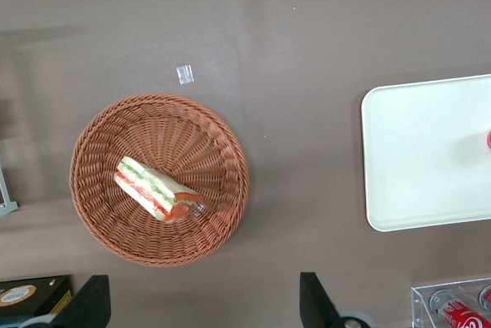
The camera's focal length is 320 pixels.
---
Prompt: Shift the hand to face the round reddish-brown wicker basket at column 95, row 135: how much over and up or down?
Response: 20.1 cm to the left / 3.1 cm up.

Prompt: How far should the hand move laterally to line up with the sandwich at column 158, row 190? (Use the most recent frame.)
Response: 8.8 cm to the left.

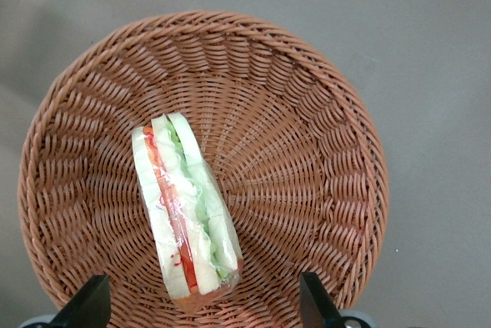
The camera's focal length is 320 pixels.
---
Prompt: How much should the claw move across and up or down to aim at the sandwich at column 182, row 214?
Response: 1.6 cm to the left / 0.8 cm up.

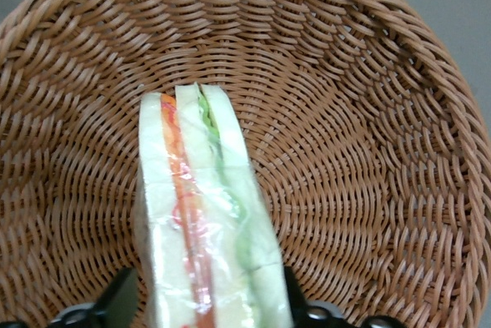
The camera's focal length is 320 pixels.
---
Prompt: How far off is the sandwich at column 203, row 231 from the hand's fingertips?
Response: 4.5 cm.

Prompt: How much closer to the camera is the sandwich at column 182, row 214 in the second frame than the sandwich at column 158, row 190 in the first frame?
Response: 27.2 cm.

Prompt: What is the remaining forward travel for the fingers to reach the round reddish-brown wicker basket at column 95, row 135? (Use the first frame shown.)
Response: 37.6 cm.

